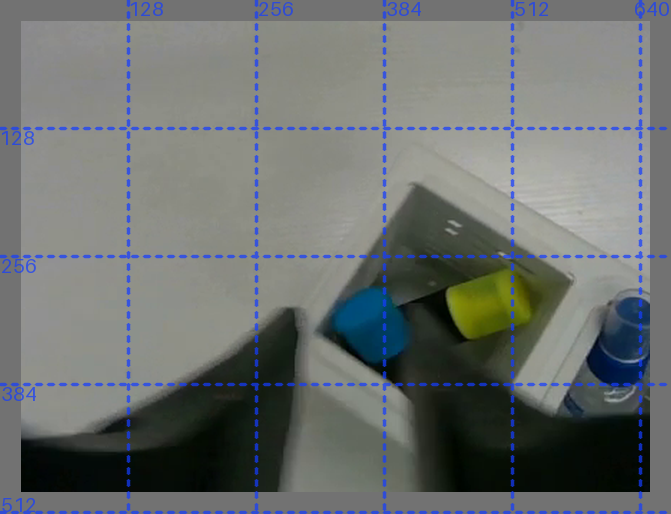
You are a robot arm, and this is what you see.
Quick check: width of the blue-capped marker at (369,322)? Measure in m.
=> about 0.027 m
